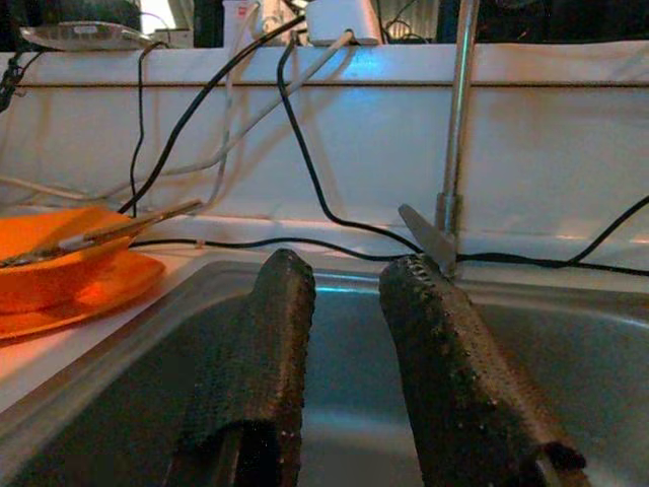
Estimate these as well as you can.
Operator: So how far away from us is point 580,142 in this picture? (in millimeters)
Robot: 421mm
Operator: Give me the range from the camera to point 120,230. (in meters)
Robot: 0.36m
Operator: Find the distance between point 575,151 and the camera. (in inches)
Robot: 17in
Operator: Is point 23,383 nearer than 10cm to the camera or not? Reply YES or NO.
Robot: NO
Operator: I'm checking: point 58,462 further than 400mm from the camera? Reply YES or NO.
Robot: NO
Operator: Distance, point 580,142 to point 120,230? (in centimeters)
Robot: 46cm
